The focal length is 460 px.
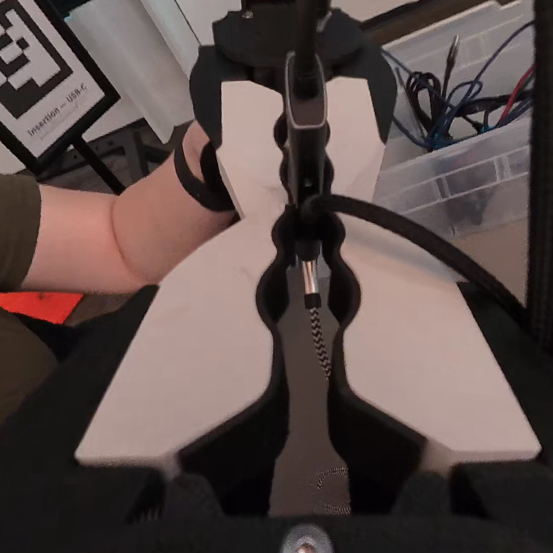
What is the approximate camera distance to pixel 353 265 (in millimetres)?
100

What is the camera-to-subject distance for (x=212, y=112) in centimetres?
19.0

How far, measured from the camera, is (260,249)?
0.107 metres

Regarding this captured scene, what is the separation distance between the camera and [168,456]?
0.068 meters

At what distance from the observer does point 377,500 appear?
27.8 centimetres
